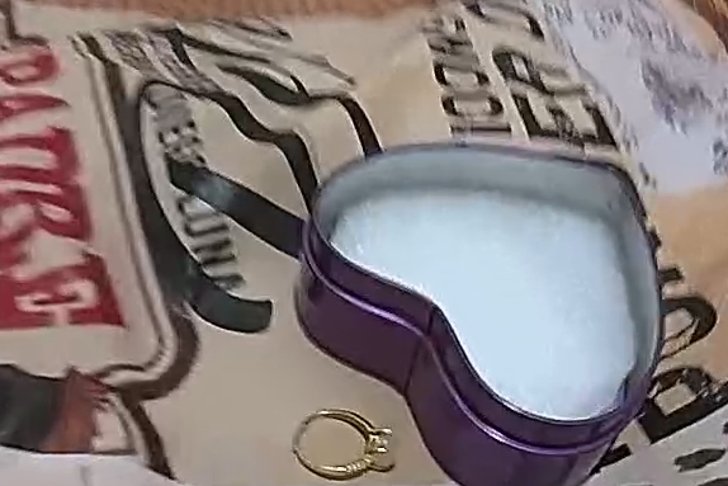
1. Any idea how wide the purple heart-shaped tin located at (534,248) is? (Unit: cm) Number only.
9.8
2. how far away is the purple heart-shaped tin located at (534,248) from the camera in this shot
(Unit: cm) Number only.
21.2
